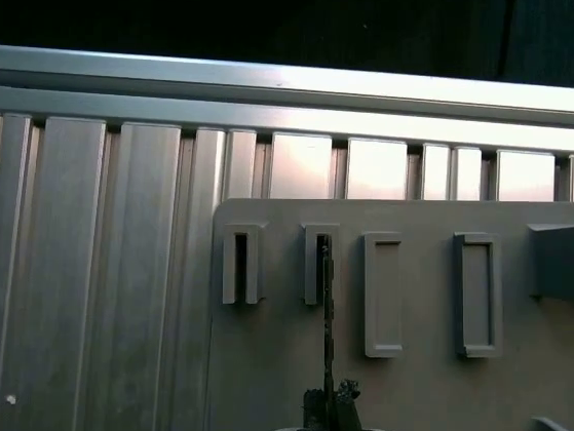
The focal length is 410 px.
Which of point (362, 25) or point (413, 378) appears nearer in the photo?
point (413, 378)

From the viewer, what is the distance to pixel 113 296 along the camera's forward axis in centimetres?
20.4

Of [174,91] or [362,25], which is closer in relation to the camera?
[174,91]

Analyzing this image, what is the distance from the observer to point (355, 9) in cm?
105.1

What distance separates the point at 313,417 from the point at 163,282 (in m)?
0.102

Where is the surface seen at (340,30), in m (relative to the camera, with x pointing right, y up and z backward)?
(0.137, 0.472, -1.045)

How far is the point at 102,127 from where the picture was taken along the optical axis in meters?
0.212

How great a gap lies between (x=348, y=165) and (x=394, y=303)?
0.073 meters

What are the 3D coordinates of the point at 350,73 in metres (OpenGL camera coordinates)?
(0.033, 0.074, -0.214)

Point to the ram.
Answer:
[324,316]

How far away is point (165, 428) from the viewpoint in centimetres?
20.0

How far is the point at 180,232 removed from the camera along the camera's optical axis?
207 millimetres

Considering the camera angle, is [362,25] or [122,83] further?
[362,25]

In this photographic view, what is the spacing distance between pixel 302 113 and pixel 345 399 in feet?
0.452

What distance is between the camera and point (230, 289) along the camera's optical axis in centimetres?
18.1

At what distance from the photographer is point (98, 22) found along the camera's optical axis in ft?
3.414

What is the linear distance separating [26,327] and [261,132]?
0.505ft

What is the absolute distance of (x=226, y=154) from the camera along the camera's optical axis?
0.211 m
